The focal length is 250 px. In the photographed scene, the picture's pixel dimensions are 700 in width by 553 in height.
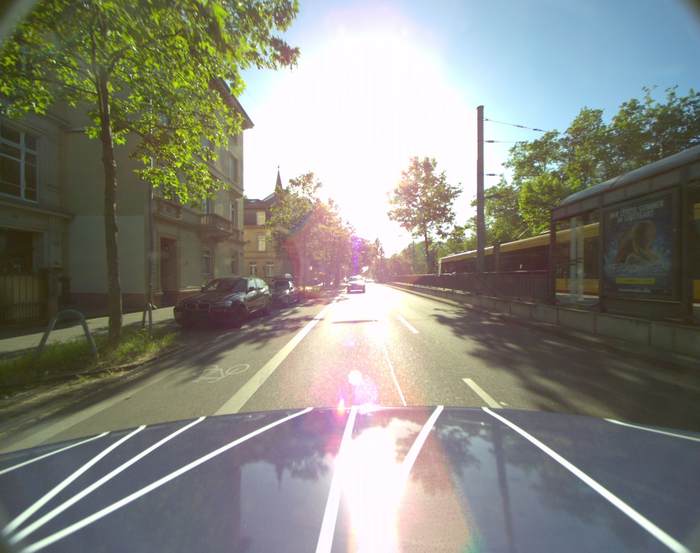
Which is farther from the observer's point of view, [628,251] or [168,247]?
[168,247]

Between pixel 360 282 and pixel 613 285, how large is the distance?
72.7 ft

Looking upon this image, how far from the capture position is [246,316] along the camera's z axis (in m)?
8.82

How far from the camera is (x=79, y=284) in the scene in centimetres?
1191

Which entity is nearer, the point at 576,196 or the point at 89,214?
the point at 576,196

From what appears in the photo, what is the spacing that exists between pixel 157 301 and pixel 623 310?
16.6 m

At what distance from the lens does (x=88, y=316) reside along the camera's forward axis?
32.5 ft

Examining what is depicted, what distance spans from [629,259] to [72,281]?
19.5 metres

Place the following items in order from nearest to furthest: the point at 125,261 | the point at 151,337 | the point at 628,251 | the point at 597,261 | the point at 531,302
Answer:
1. the point at 628,251
2. the point at 597,261
3. the point at 151,337
4. the point at 531,302
5. the point at 125,261

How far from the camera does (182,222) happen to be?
14254 mm

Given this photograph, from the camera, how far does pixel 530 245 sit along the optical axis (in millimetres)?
12931

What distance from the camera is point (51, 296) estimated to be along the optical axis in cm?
829

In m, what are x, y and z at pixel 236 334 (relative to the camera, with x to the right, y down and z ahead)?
(-3.52, 1.80, 7.94)

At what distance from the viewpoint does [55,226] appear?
11422 mm

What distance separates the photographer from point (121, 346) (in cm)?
518

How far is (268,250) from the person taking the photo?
3398 centimetres

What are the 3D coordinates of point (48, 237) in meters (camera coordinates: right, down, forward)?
(-12.95, -1.65, 11.18)

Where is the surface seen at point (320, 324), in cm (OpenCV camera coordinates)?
(-105, 173, 902)

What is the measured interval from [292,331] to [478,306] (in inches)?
290

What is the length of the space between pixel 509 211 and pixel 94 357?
41.7 metres

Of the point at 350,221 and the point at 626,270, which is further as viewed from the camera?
the point at 350,221

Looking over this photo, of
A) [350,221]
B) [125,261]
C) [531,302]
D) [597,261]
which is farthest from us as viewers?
[350,221]

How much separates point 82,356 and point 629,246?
1038 cm
